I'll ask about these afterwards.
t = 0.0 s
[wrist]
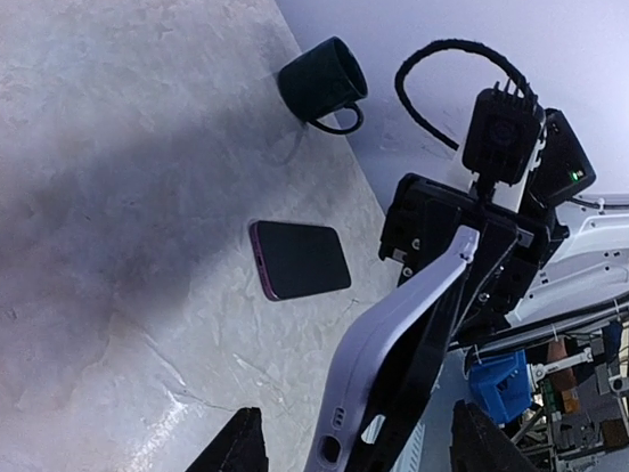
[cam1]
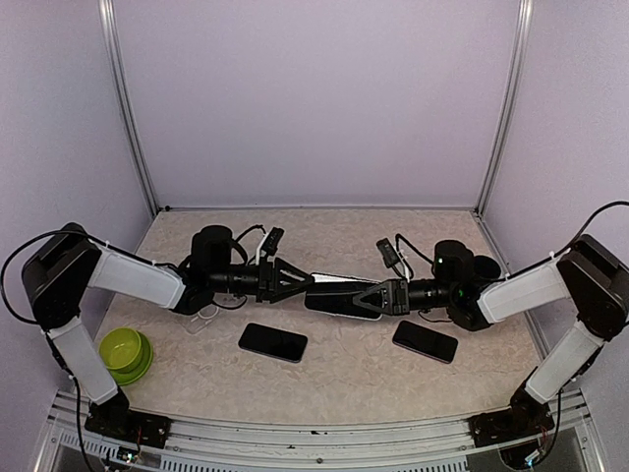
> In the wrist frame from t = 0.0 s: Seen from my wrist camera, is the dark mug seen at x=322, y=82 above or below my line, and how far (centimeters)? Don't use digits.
four centimetres up
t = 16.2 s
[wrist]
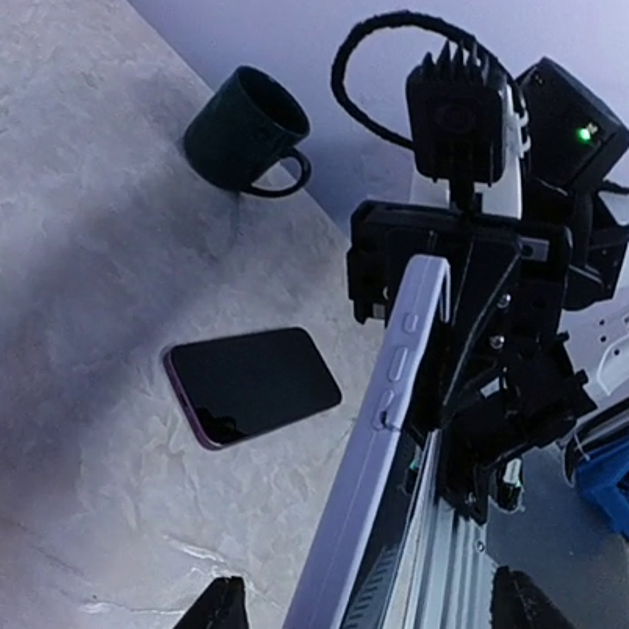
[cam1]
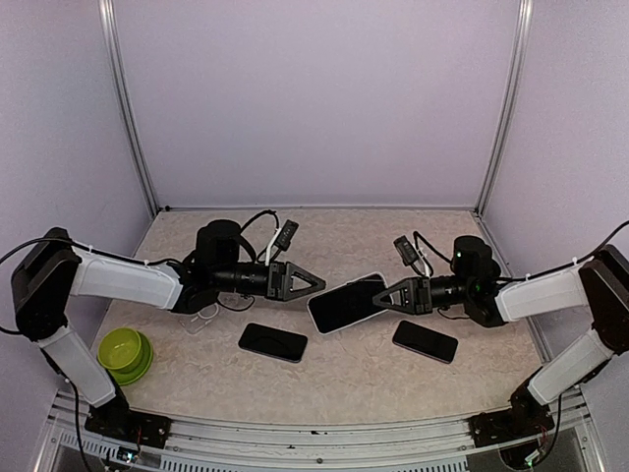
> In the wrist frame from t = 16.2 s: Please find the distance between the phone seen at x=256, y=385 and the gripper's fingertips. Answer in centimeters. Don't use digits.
twenty-nine centimetres
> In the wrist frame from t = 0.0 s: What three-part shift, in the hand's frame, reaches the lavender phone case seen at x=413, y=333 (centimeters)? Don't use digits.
two centimetres to the right / one centimetre up / two centimetres forward
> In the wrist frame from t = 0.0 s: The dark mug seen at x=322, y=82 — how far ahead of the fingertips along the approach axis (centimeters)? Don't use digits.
forty-two centimetres
